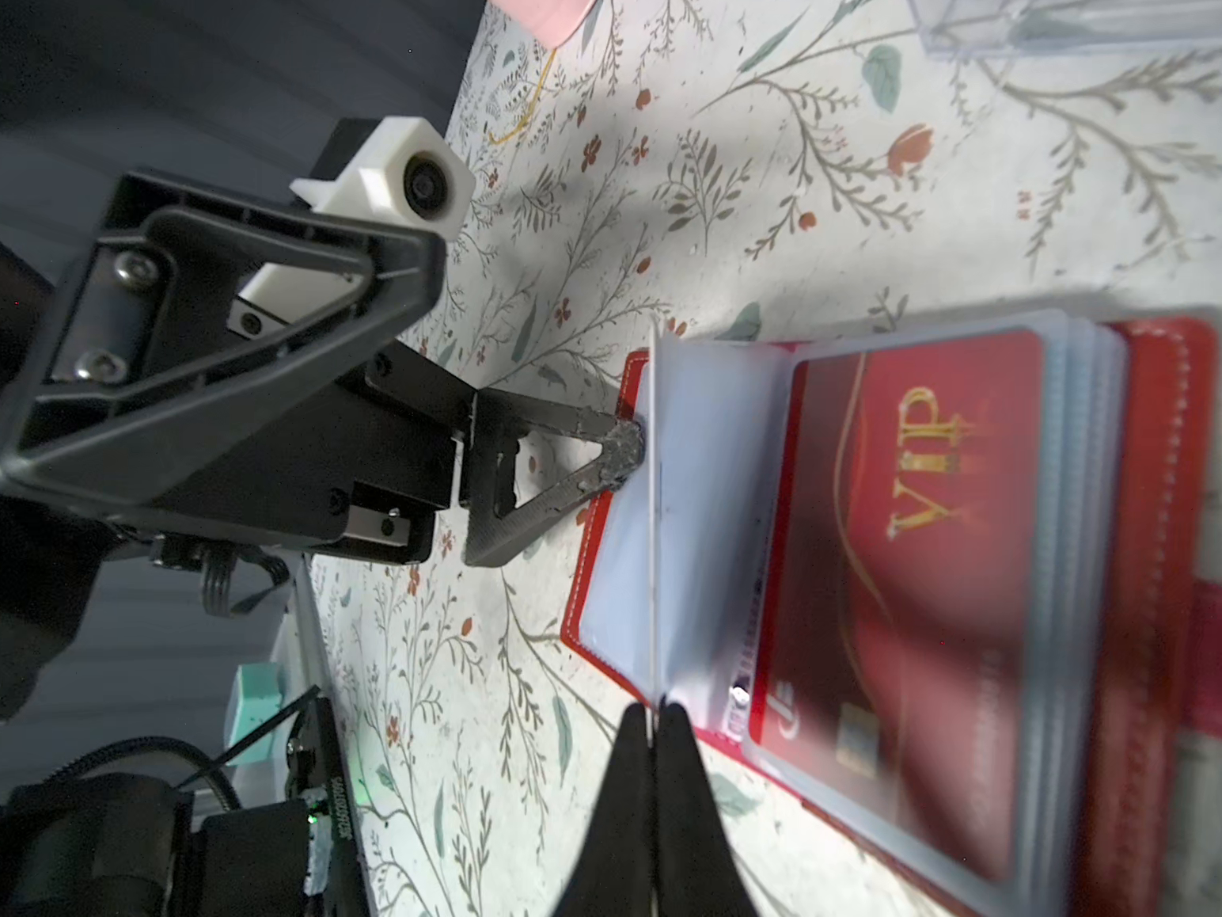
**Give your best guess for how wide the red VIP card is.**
5.1cm

